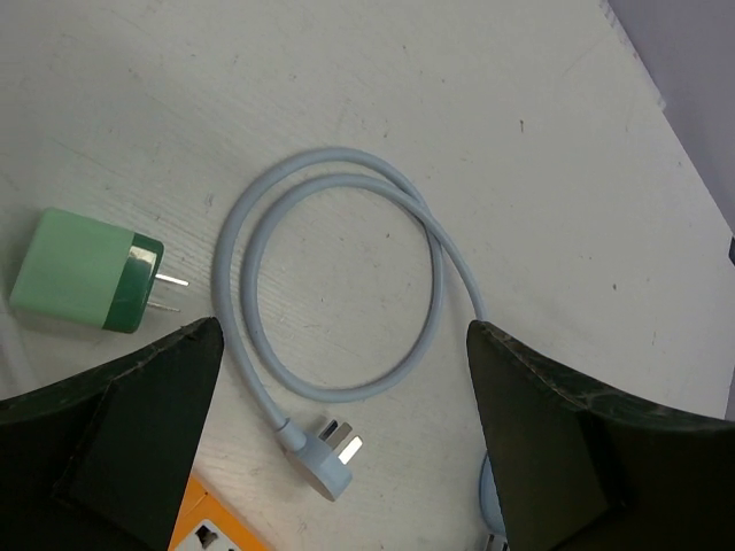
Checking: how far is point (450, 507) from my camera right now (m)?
about 0.328 m
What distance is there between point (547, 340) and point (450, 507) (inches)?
about 6.4 in
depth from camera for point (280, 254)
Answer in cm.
about 24.6 cm
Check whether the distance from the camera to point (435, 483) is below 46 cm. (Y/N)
Y
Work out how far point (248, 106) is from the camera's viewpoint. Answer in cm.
about 23.3 cm
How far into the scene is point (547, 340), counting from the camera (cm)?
about 39.0 cm
